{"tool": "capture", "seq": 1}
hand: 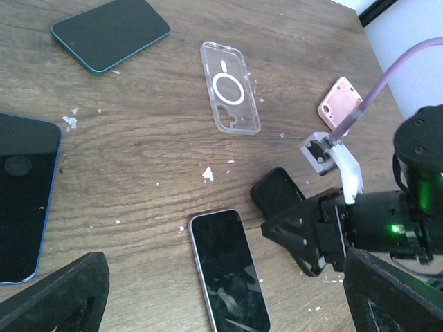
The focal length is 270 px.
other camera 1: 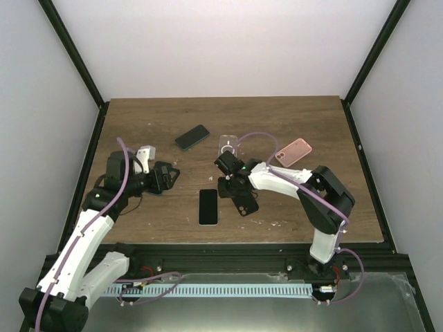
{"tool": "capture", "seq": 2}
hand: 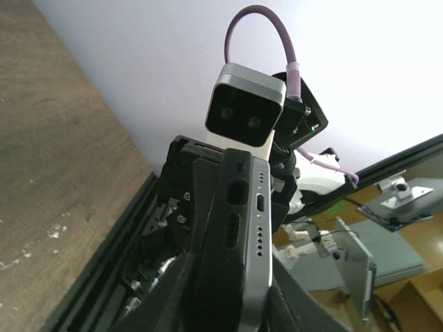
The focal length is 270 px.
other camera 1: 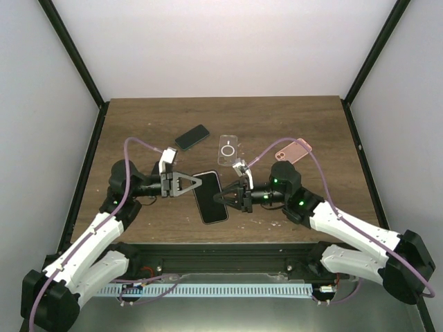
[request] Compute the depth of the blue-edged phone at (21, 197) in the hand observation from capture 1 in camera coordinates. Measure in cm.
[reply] 23.2 cm
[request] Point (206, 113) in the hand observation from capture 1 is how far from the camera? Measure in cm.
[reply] 37.7 cm
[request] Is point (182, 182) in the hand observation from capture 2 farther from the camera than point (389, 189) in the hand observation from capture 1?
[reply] No
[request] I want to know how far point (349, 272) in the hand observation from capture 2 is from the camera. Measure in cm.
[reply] 86.3 cm
